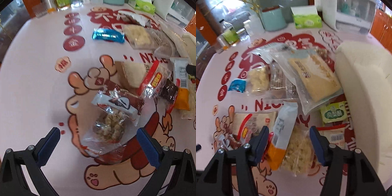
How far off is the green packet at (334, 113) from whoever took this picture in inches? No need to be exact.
7 in
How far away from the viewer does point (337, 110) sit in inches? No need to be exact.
7 in
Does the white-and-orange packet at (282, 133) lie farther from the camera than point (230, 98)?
No
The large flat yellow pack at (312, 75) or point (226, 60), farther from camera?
Point (226, 60)
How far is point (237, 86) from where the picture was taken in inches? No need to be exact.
9 in
